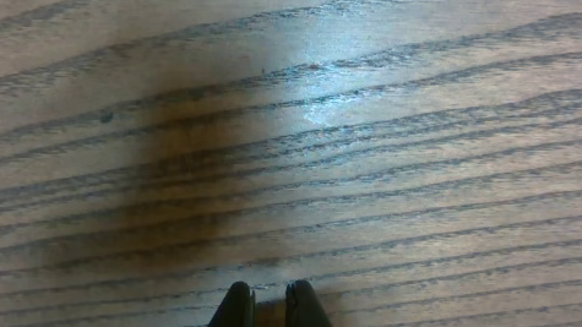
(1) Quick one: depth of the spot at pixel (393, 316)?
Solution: 121 millimetres
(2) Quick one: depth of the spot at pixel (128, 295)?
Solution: 109 millimetres
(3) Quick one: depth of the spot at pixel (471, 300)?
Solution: 123 millimetres
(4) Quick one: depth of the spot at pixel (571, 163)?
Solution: 121 millimetres
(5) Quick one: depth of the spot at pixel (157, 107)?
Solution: 104 millimetres
